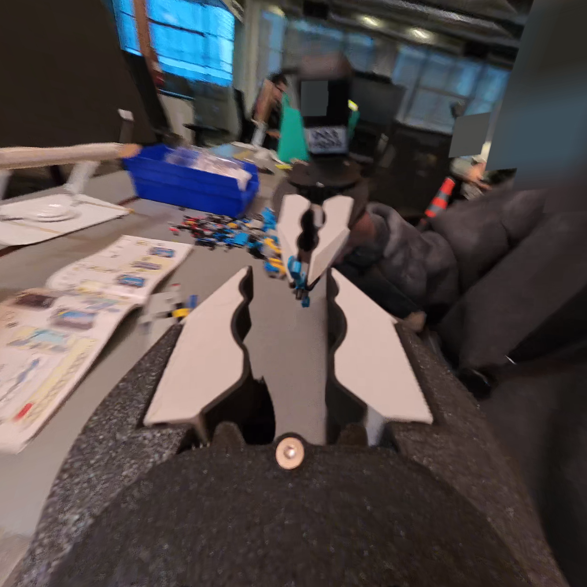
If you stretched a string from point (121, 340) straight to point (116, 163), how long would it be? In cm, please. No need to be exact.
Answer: ~287 centimeters
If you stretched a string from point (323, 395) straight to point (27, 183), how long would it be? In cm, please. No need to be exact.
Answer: ~289 centimeters
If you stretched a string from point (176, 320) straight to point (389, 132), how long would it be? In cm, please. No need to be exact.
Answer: ~172 centimeters
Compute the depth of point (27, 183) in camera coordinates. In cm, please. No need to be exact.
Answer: ~196 centimeters
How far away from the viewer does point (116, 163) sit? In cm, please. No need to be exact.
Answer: ~236 centimeters
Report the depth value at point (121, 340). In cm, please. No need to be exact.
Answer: ~29 centimeters
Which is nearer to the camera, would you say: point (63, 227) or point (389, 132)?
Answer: point (63, 227)
